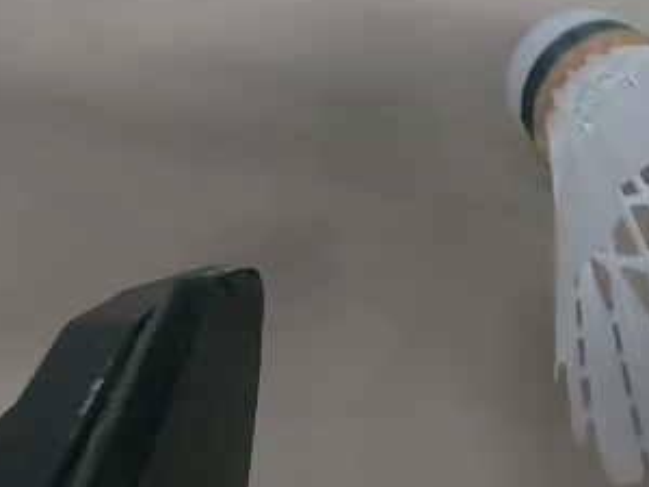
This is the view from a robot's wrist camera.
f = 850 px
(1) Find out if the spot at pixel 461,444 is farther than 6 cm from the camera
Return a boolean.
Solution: true
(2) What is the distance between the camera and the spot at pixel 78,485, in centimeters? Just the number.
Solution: 6.0
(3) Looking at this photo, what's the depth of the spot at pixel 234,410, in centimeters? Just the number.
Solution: 8.9
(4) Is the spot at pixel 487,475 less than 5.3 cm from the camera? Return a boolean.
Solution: false
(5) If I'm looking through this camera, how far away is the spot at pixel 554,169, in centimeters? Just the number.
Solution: 13.9
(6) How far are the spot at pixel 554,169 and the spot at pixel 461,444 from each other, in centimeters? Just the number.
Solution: 4.8
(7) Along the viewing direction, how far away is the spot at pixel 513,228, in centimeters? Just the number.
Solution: 15.4
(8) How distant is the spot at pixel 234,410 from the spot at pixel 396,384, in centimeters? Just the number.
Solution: 5.2
